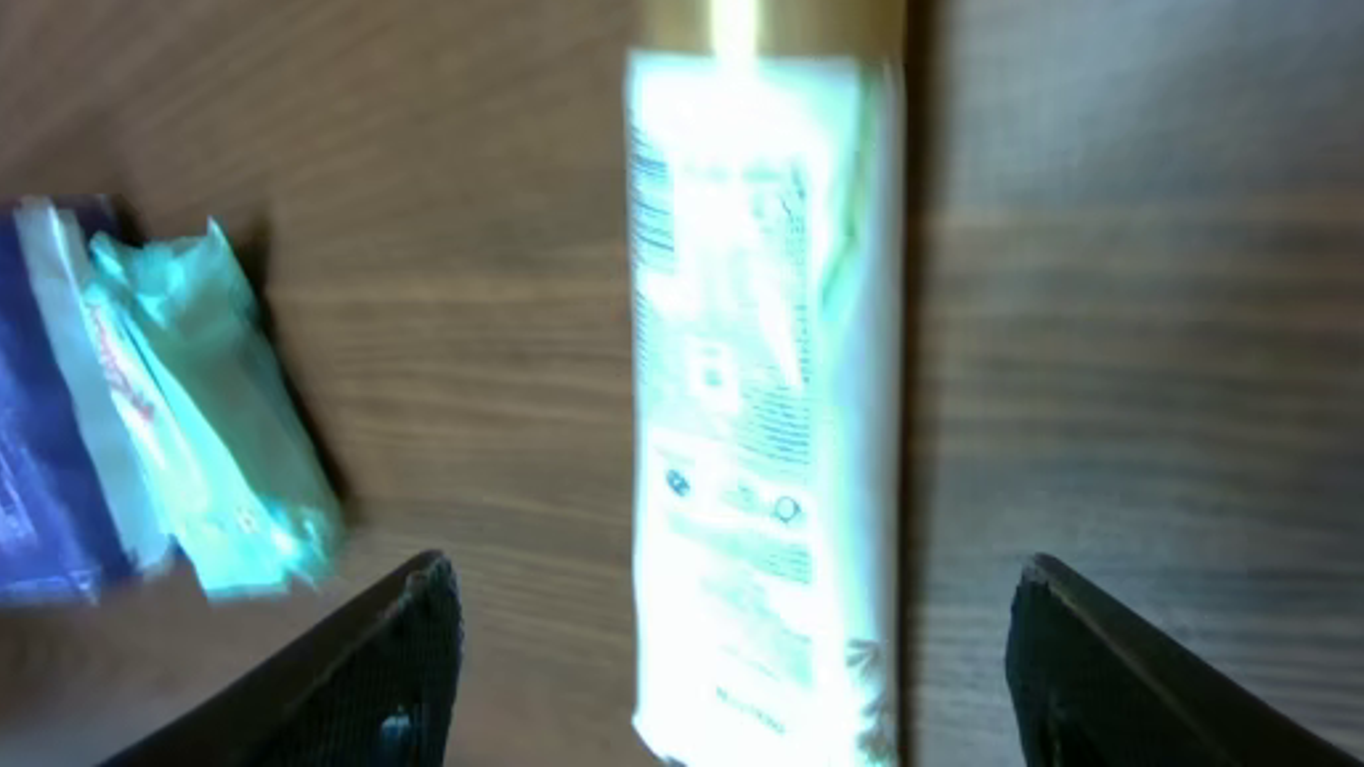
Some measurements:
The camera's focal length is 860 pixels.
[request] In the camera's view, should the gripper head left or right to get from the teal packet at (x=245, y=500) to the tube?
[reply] right
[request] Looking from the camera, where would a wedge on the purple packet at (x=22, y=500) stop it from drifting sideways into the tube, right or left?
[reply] right
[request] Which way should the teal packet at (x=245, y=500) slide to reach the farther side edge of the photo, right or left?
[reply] right
